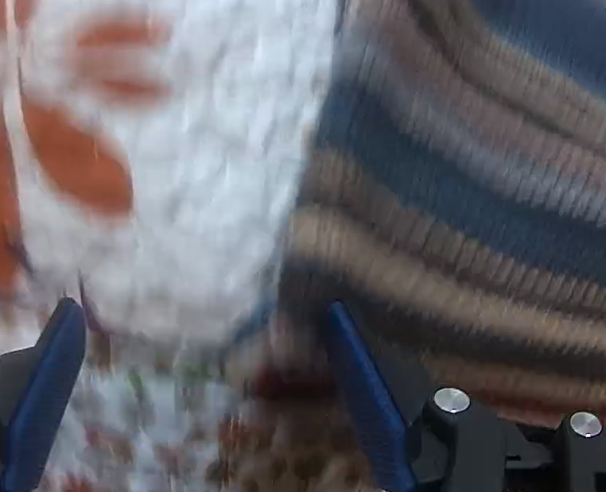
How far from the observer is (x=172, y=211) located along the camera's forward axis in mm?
170

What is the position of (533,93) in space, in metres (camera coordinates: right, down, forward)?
(0.113, -0.067, 0.207)

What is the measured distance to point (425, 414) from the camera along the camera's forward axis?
0.084 metres

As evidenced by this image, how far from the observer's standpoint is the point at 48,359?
0.295 feet

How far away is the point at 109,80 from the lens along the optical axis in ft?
0.555

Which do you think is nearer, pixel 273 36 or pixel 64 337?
pixel 64 337

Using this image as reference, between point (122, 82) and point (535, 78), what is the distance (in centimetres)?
19.2

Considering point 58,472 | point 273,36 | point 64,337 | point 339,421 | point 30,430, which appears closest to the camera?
point 30,430

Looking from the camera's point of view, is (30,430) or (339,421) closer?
(30,430)

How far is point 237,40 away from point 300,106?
41mm

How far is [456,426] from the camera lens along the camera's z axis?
0.079m

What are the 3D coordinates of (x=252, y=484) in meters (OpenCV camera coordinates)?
(-0.014, 0.086, 0.159)

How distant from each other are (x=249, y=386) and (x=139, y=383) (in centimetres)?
3.8

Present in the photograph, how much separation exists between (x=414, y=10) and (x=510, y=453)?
15.9cm

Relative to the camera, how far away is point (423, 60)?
176 millimetres

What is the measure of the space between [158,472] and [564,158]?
213 millimetres

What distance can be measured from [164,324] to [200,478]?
0.188 ft

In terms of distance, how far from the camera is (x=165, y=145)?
0.173 metres

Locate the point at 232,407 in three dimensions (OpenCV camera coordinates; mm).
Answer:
(-22, 57, 163)

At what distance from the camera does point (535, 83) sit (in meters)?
0.210

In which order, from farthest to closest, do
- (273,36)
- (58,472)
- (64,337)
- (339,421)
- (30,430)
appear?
(273,36)
(339,421)
(58,472)
(64,337)
(30,430)

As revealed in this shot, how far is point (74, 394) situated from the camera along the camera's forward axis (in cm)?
15.0

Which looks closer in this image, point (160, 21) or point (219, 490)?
point (219, 490)
